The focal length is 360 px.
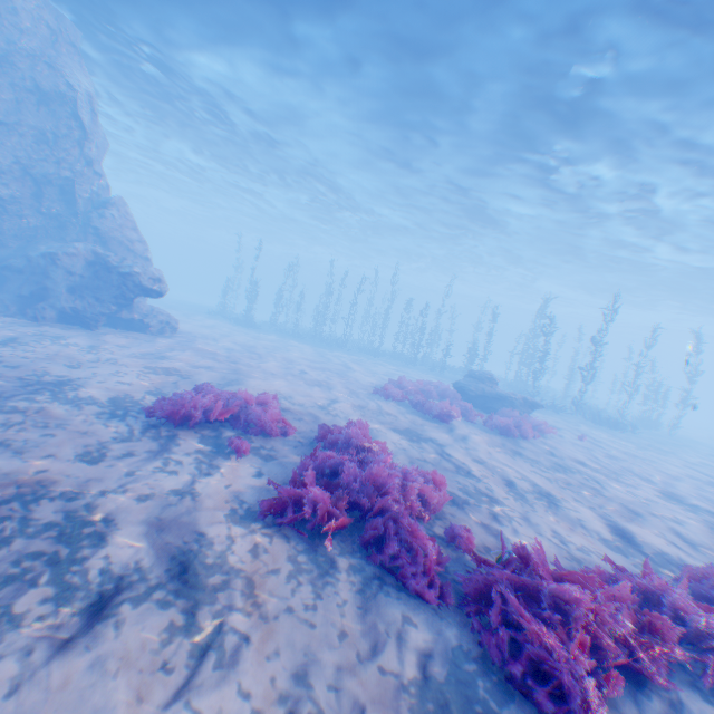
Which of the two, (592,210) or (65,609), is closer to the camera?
(65,609)

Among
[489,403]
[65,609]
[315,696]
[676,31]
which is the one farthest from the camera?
[489,403]

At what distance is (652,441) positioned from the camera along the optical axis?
20438 millimetres

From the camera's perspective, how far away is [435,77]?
45.9 feet

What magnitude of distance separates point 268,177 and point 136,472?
30.8m

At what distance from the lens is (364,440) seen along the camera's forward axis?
707cm

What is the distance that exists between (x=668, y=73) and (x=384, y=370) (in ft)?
57.2

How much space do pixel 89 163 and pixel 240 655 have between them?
20.6 m

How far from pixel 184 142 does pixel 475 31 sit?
23482 mm

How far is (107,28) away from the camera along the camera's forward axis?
15805 millimetres

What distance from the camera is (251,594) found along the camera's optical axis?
11.4ft

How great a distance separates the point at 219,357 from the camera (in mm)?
14617

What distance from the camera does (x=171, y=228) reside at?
78.5 meters

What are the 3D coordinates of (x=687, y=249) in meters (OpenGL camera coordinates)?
(22.63, 7.36, -24.42)

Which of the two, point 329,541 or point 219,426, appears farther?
point 219,426

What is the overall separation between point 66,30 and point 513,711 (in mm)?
25605

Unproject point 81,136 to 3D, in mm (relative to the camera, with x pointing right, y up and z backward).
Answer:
(-11994, 9610, -15570)

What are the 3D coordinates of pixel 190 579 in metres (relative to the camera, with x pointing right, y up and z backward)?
(-1.62, -2.17, -3.48)

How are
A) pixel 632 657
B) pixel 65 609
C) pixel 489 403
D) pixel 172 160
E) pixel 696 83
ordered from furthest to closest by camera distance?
pixel 172 160 → pixel 489 403 → pixel 696 83 → pixel 632 657 → pixel 65 609

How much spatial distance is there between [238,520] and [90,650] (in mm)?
1959

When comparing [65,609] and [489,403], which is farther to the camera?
[489,403]

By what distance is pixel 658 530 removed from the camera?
7527 millimetres

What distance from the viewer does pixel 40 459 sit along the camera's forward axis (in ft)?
15.9
